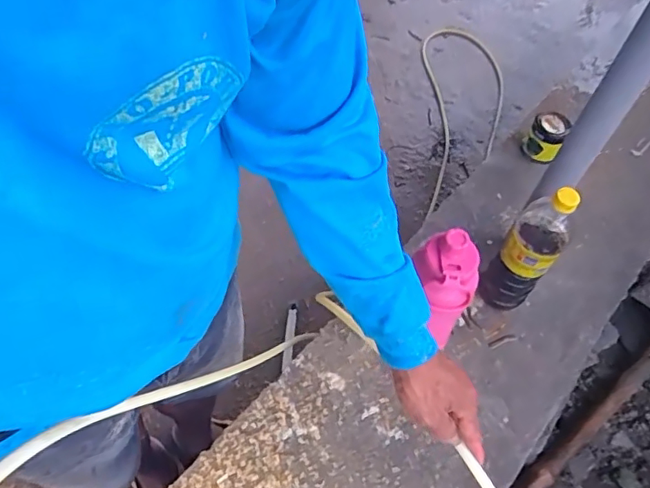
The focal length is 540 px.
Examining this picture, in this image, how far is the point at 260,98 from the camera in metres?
0.335

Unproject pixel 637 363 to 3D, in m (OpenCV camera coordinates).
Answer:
(0.650, 0.249, 1.118)

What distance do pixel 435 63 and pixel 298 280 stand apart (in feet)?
3.449

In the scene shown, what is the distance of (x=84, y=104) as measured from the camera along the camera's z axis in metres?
0.220

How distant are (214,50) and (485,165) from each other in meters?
0.943

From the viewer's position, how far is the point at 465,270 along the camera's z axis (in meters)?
0.661

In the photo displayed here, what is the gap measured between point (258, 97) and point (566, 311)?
75.6cm

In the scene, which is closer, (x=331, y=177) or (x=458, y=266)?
(x=331, y=177)

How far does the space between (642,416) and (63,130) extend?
118.7 cm

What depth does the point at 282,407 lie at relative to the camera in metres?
0.795

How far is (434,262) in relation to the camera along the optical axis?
2.196 ft

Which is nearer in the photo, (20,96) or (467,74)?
(20,96)

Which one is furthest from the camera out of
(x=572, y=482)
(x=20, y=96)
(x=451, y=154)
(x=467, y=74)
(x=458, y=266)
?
(x=467, y=74)

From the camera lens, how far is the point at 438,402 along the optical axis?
1.652ft

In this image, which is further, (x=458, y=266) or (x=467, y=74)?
(x=467, y=74)

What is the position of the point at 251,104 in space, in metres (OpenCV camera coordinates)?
(-0.046, -0.087, 0.338)

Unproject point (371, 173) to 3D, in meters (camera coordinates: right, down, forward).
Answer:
(0.038, -0.056, 0.435)

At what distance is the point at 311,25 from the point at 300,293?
3.726 ft

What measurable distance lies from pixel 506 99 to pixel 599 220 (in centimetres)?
92.3

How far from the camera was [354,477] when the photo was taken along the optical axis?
2.449ft

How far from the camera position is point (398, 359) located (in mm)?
506

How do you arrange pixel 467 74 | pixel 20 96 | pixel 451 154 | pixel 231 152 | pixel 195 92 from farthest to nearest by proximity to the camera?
pixel 467 74, pixel 451 154, pixel 231 152, pixel 195 92, pixel 20 96

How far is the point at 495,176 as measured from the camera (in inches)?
42.18
